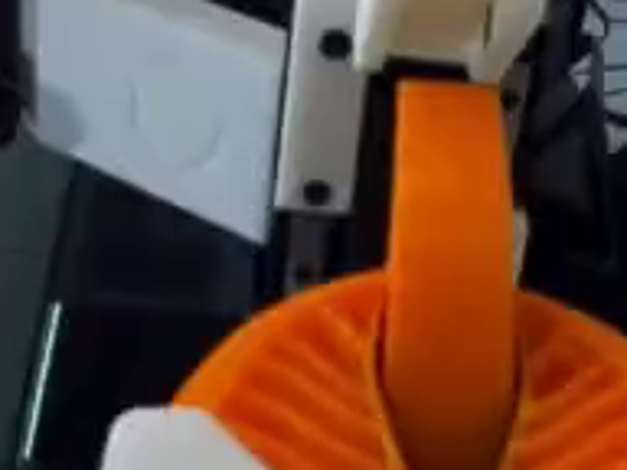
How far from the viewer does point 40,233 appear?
3.412m

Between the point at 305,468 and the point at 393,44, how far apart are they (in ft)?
0.417

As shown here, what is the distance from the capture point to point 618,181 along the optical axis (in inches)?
16.64

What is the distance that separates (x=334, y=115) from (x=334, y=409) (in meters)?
0.133

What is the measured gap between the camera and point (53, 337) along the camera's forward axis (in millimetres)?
3283

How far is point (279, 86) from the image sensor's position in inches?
12.43

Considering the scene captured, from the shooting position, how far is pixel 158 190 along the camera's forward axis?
0.345 metres

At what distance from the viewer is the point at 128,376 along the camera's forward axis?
3264 mm

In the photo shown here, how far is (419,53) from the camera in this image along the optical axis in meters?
0.260

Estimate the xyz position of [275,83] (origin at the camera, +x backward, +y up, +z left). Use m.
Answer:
(-0.317, 0.040, 0.009)

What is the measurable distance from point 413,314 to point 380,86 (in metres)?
0.121

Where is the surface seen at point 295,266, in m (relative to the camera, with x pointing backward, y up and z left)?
(-0.317, -0.008, 0.004)

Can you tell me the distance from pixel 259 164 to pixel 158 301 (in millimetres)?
3065

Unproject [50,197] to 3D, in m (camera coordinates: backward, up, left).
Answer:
(-3.463, 0.107, 0.735)

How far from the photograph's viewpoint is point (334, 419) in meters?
0.165

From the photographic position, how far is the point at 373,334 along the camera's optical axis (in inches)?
6.86
